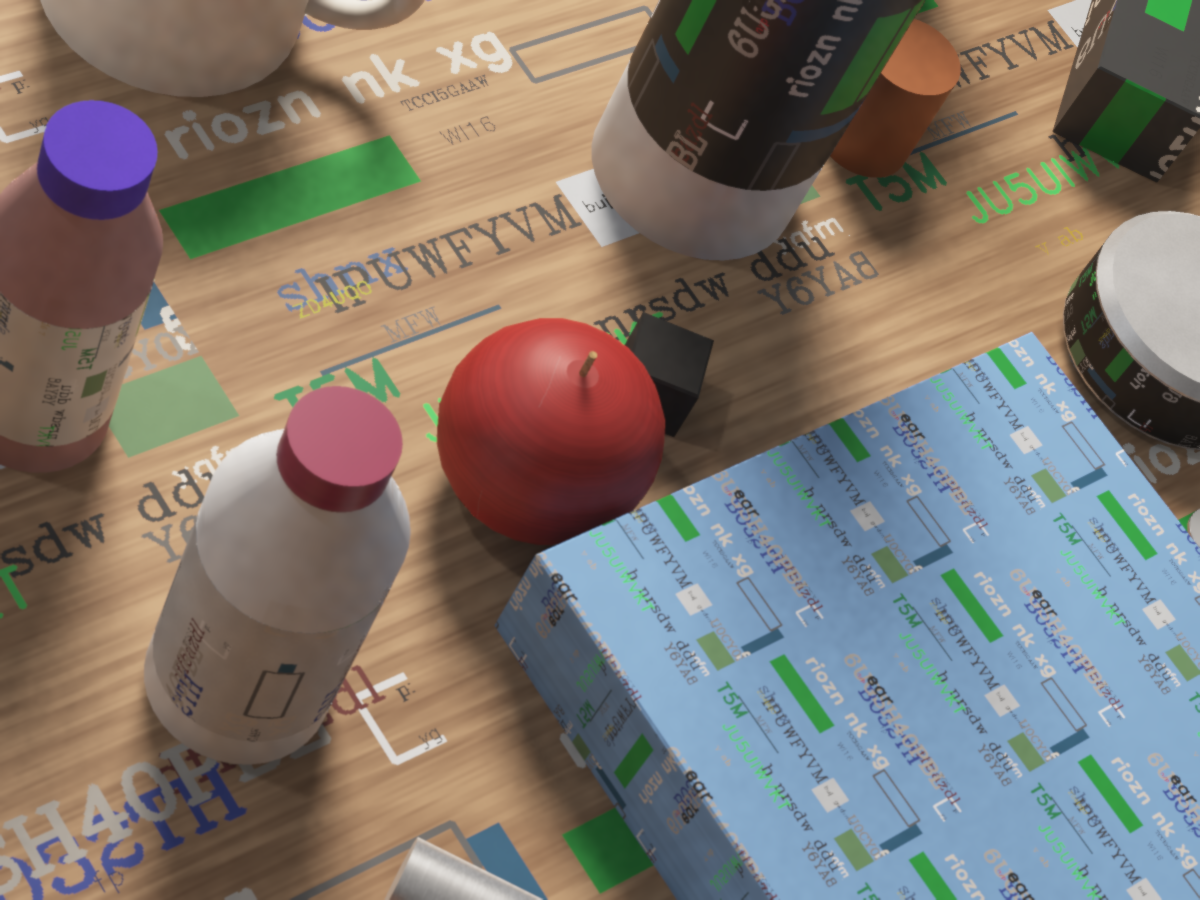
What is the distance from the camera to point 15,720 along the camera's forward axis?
758 mm

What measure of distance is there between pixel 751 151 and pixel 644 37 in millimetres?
55

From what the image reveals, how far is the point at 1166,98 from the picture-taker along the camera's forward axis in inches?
39.06

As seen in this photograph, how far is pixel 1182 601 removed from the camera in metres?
0.86

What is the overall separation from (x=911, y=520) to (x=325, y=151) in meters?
0.23

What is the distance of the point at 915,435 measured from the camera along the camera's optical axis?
859mm

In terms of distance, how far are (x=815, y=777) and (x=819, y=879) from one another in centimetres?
3.2

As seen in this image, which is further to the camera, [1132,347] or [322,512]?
[1132,347]

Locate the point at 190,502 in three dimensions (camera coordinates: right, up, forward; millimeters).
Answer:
(-124, -16, 814)

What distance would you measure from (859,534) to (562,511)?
0.312 feet

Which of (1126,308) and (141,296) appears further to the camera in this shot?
(1126,308)

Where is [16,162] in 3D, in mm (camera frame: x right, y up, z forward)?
(-187, 92, 862)

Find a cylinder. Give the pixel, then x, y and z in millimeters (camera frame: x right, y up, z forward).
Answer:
[900, 104], at (106, 121, 945)

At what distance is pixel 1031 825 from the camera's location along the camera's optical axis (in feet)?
2.60

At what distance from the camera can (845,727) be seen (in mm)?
790

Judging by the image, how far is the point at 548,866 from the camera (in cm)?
78.6

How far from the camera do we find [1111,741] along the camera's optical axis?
0.82 metres
